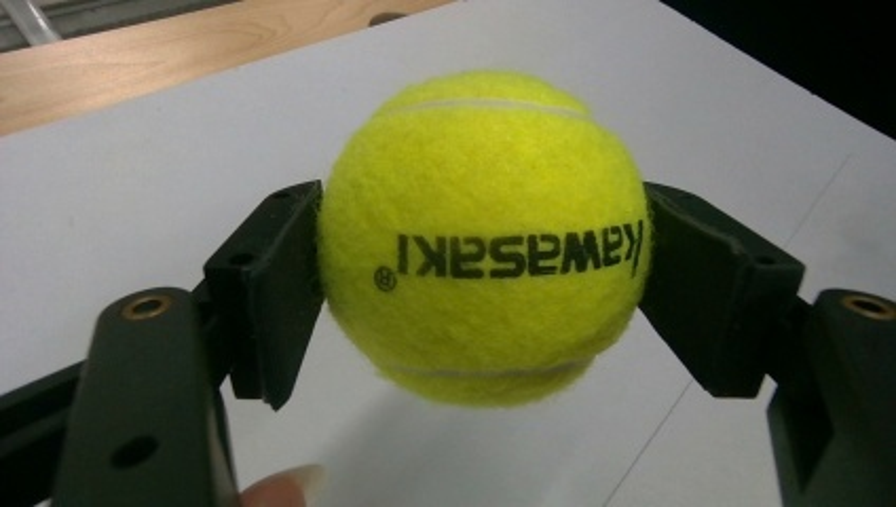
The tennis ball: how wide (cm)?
5.5 cm.
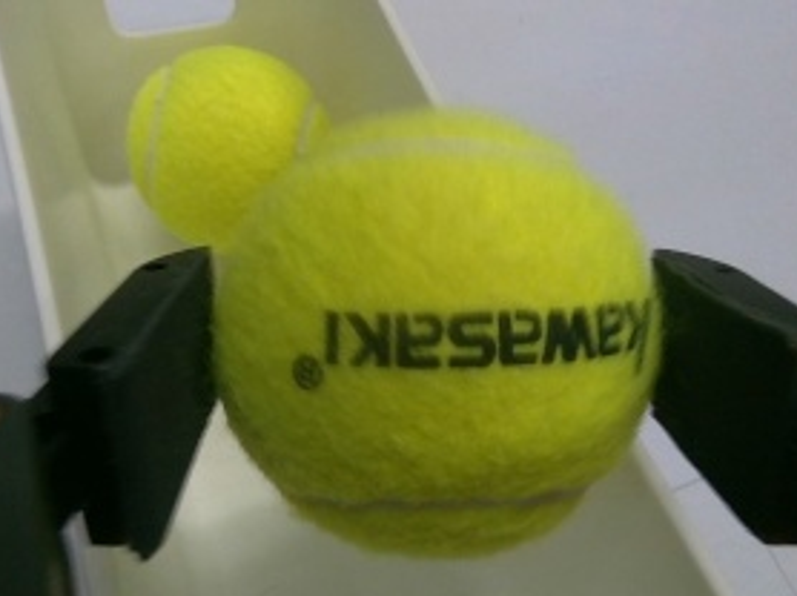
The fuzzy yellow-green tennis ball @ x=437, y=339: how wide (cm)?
5.2 cm.
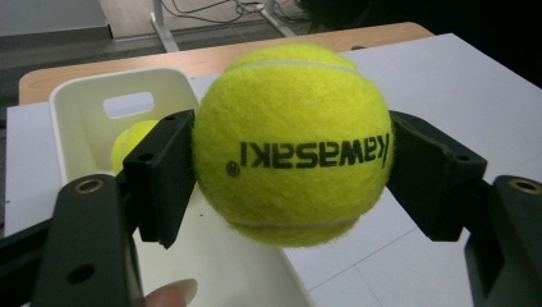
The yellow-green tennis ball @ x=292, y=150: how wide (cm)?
5.3 cm.
